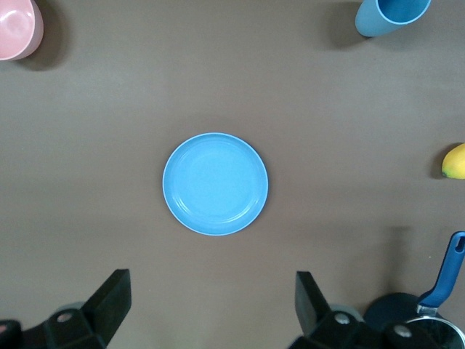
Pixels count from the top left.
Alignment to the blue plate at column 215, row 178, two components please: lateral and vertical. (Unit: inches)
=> Go 0.9 inches to the left and 0.4 inches up.
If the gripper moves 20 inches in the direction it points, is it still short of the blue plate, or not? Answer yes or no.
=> no
